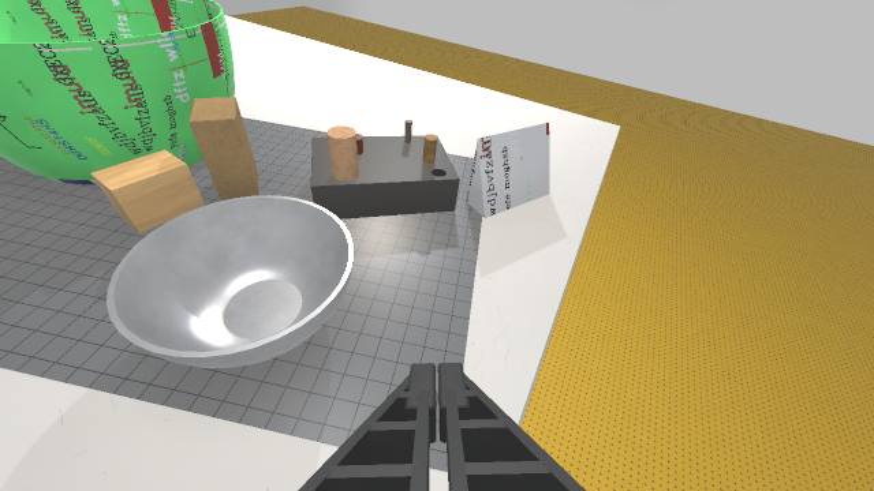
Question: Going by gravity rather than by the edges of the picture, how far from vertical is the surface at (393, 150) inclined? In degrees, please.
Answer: 90

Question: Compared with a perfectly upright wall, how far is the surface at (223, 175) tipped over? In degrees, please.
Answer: 0

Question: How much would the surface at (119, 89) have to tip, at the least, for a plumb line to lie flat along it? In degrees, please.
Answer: 6

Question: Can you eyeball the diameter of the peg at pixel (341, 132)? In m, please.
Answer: 0.024

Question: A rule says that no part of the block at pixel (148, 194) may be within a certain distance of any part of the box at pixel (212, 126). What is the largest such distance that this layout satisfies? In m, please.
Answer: 0.014

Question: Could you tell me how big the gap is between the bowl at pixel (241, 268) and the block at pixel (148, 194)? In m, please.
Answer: 0.080

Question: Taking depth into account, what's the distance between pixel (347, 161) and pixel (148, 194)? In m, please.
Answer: 0.164

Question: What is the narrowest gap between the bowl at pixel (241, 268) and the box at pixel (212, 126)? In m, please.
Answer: 0.079

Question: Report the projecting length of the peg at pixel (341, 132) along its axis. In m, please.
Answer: 0.041

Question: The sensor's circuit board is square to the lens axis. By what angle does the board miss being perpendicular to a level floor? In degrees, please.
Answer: 43

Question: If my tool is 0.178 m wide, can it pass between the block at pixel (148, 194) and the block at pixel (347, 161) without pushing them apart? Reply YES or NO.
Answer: NO

